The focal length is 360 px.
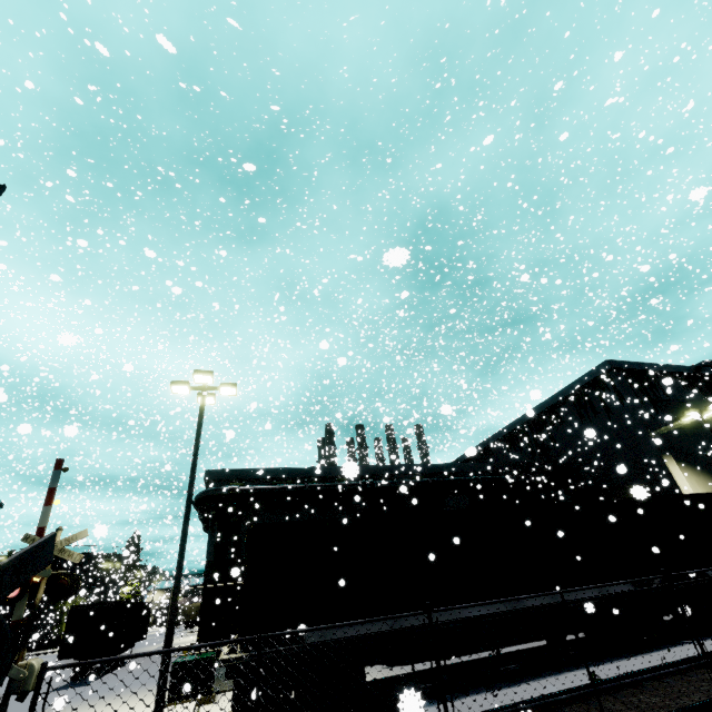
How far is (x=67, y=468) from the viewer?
12969mm

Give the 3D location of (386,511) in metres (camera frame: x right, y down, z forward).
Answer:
(2.39, 12.13, 27.83)

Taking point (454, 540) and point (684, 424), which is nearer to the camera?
point (454, 540)

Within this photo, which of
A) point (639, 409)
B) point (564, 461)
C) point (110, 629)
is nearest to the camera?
point (110, 629)

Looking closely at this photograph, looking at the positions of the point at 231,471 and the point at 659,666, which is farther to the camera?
the point at 231,471

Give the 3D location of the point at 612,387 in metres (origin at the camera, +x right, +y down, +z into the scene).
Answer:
(20.68, 2.56, 28.70)

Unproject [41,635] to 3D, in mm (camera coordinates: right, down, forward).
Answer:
(-44499, 39616, 50406)

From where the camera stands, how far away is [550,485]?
32.1 meters

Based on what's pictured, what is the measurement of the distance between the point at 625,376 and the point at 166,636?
113 feet

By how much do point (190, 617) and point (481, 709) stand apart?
242 feet

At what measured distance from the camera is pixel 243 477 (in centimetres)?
2567

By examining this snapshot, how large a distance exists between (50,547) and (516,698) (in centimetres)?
1065

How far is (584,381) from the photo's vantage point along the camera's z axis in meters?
30.4

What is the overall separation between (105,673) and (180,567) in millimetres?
18781

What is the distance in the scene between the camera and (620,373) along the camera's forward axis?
28.9 metres

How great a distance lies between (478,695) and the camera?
8320mm

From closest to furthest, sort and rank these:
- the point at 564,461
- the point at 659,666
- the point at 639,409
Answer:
the point at 659,666
the point at 639,409
the point at 564,461

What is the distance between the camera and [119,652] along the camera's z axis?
23.9m

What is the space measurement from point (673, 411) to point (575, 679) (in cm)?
2908

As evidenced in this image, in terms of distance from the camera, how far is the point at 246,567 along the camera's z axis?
28.7 feet

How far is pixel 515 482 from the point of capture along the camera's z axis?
3089cm

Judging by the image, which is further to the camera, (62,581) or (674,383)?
(674,383)

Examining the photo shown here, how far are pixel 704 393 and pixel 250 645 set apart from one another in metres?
40.2
